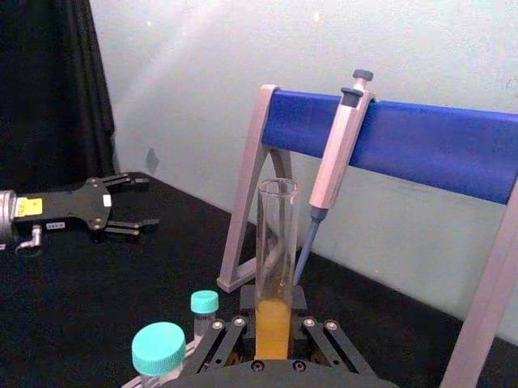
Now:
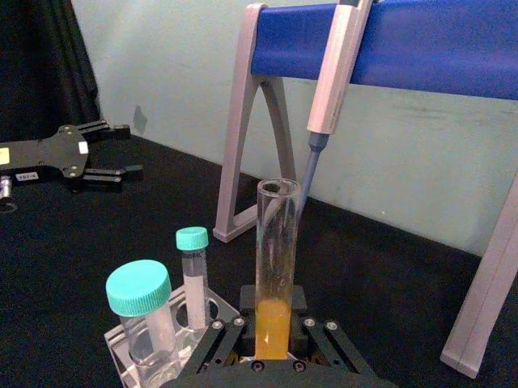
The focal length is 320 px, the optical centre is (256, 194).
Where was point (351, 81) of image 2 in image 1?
[350, 163]
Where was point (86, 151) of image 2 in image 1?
[109, 204]
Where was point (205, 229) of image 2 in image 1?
[216, 294]
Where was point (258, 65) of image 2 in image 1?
[269, 138]
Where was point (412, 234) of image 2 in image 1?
[403, 294]
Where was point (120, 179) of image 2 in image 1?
[138, 232]
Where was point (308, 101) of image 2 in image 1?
[312, 163]
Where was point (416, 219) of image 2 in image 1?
[407, 280]
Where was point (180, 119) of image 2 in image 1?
[192, 164]
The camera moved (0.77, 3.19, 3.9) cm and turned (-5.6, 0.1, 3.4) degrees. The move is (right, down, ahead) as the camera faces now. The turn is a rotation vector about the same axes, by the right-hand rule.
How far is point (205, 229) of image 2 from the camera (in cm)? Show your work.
Match in image 1: (216, 294)
Lens distortion: small
With the camera's turn undone = (216, 294) rotated by (5.6, -0.1, -3.4) degrees = (221, 263)
Disparity in y = 263 − 229 = 34 px
Pixels from centre = 263 − 194 = 69 px
Depth = (focal length × move down − pixels from centre × move ahead) / disparity = (320 × 3.19 − 69 × 3.9) / 34 = (1020.8 − 269.1) / 34 = 751.7 / 34 = 22.1 cm
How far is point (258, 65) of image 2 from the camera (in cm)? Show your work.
Match in image 1: (269, 138)
Lens distortion: small
With the camera's turn undone = (269, 138) rotated by (5.6, -0.1, -3.4) degrees = (264, 104)
Disparity in y = 104 − 65 = 39 px
Pixels from centre = 104 − 194 = -90 px
Depth = (focal length × move down − pixels from centre × move ahead) / disparity = (320 × 3.19 − (-90) × 3.9) / 39 = (1020.8 − (-351)) / 39 = 1371.8 / 39 = 35.2 cm
